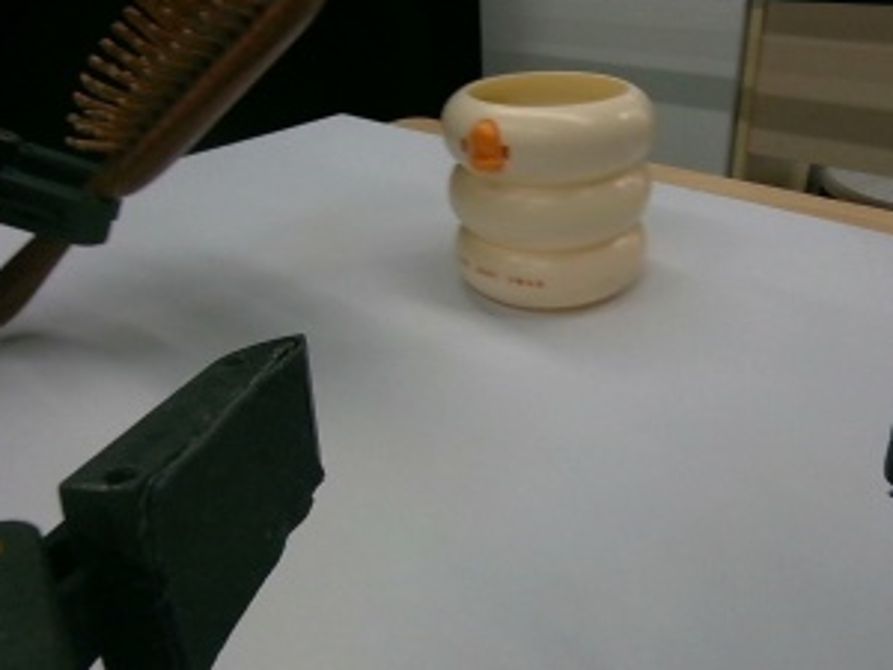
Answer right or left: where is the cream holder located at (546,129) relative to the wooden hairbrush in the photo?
right
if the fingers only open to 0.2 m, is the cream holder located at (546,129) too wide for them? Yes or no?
no
